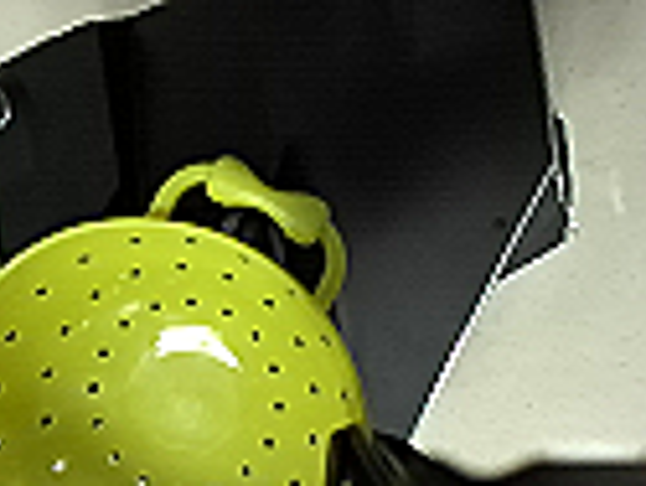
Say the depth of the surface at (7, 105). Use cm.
55
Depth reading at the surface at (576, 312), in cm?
67
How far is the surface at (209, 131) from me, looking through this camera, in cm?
50
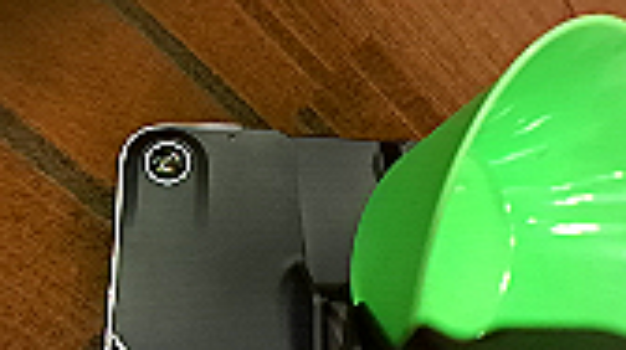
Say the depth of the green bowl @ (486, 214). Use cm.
17
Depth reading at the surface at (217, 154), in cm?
45
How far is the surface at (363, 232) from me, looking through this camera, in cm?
15
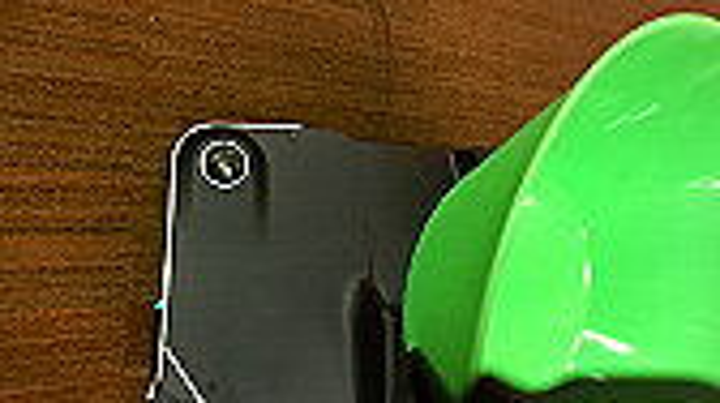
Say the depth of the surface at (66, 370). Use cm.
46
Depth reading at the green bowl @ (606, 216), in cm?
17
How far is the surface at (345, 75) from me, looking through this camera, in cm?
77
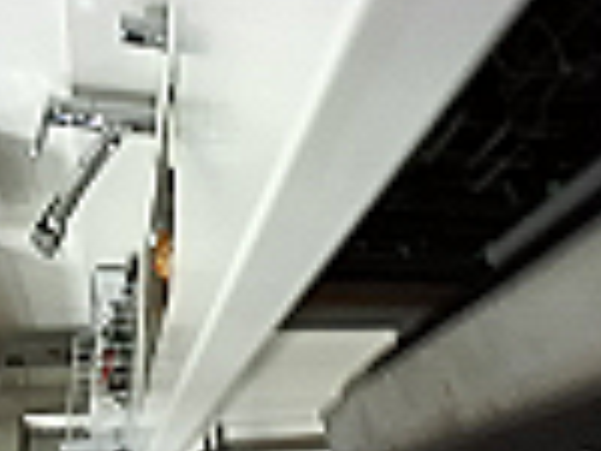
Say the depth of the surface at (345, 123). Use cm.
16
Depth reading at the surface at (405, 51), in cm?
14
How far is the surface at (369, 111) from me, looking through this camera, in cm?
16
